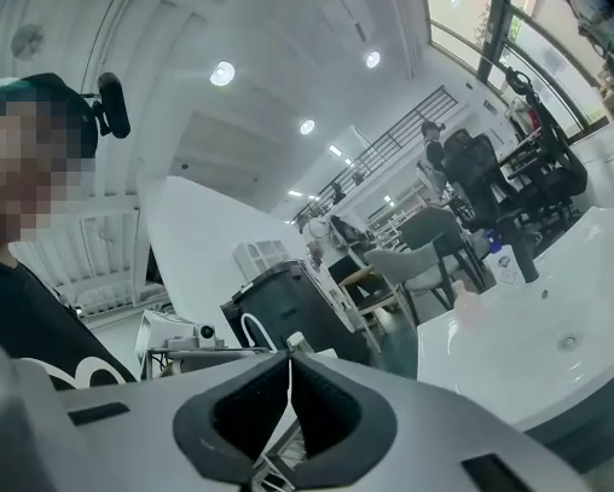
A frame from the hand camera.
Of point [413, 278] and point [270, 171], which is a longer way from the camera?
point [270, 171]
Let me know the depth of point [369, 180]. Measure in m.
around 5.73 m
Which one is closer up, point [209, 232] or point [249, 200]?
point [209, 232]
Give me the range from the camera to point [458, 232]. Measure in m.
around 1.17 m
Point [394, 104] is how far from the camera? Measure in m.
around 5.22 m
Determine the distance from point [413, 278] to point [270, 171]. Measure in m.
around 6.58 m
